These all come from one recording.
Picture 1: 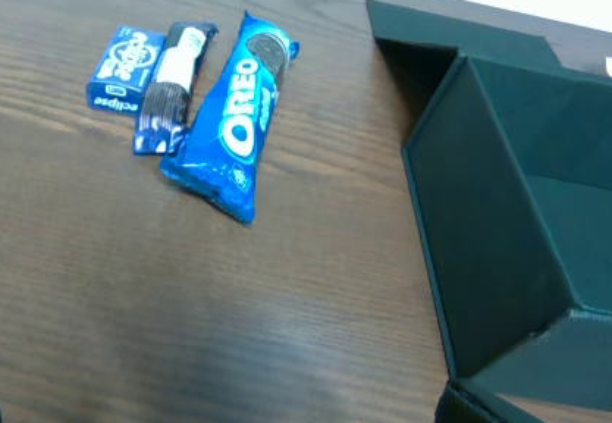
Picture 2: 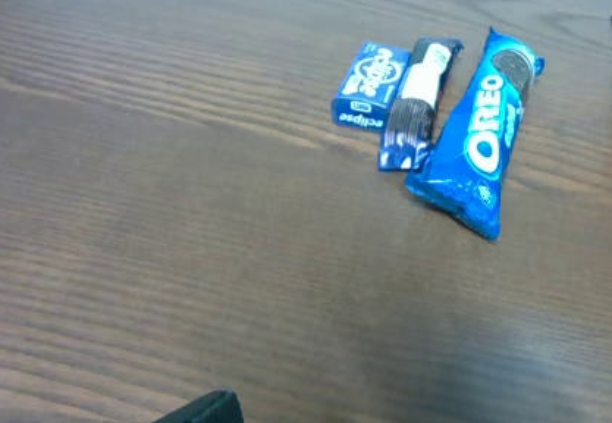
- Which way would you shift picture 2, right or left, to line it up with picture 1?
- left
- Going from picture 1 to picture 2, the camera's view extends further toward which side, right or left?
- left
